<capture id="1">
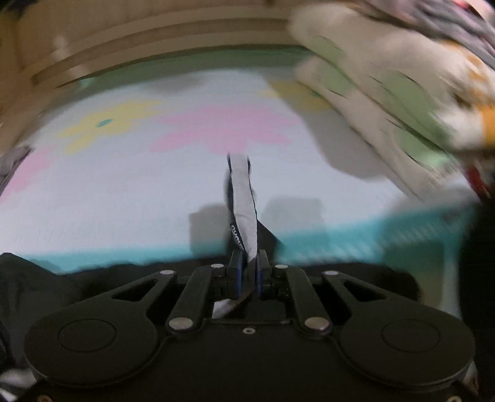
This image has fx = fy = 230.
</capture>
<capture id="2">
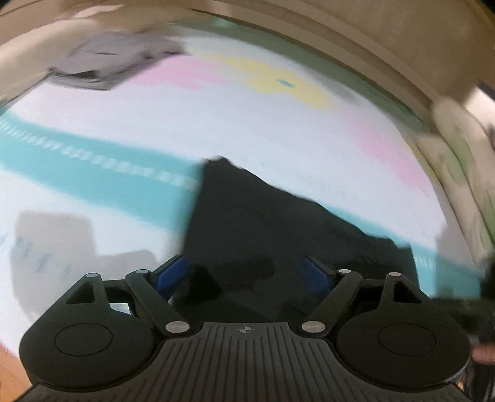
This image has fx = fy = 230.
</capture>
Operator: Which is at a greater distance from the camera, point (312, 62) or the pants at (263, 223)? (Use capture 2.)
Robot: Point (312, 62) is more distant.
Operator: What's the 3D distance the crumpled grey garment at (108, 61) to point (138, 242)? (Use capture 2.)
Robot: Somewhere around 37.2 cm.
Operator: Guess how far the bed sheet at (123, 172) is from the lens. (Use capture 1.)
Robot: Looks like 38.5 cm.
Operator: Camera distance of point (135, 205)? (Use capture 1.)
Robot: Looks like 32.7 cm.
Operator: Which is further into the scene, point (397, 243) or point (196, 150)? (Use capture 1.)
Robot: Point (196, 150), by depth.
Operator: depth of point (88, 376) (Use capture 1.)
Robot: Roughly 3.3 cm.
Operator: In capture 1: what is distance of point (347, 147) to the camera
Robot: That's 42.9 cm.
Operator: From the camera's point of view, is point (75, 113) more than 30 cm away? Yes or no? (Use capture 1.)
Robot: yes
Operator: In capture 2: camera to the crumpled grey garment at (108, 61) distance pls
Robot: Somewhere near 32.3 cm.
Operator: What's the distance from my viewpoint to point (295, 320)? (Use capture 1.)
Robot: Depth: 6.2 cm.
